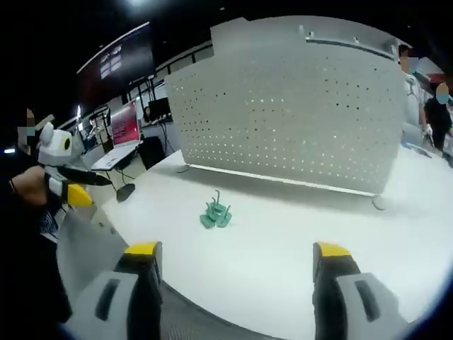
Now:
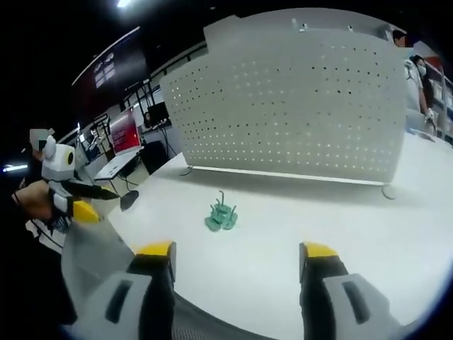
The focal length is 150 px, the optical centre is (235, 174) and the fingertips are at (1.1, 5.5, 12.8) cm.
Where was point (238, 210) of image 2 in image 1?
[232, 210]
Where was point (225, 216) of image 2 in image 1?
[220, 214]
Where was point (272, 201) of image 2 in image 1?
[266, 204]
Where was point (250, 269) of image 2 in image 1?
[242, 266]
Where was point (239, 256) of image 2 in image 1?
[231, 254]
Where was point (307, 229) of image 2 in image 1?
[299, 233]
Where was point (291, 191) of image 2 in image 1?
[284, 195]
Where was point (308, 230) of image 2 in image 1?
[300, 234]
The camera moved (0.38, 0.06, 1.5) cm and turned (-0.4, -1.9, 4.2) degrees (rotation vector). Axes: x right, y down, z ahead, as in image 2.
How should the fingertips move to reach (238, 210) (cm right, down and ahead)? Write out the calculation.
In image 1: (232, 210)
Lens distortion: small
Corrected for the turn = (232, 210) rotated by (0.4, 1.9, -4.2) degrees = (240, 209)
Shift in x = 240 - 238 = 2 px, too small to triangulate
Estimated depth ≈ 34.5 cm
Right of the camera ≈ 0.7 cm
Down from the camera ≈ 8.6 cm
From the fingertips = (right, down, depth) - fingertips = (0.7, 8.6, 34.5) - (1.1, 5.5, 12.8) = (-0.4, 3.1, 21.7) cm
Between the fingers? no
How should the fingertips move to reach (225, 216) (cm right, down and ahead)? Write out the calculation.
In image 1: (220, 214)
Lens distortion: small
Corrected for the turn = (220, 214) rotated by (0.4, 1.9, -4.2) degrees = (228, 214)
Shift in x = 228 - 225 = 3 px, too small to triangulate
Estimated depth ≈ 33.1 cm
Right of the camera ≈ -2.2 cm
Down from the camera ≈ 9.6 cm
From the fingertips = (right, down, depth) - fingertips = (-2.2, 9.6, 33.1) - (1.1, 5.5, 12.8) = (-3.3, 4.1, 20.3) cm
Between the fingers? no
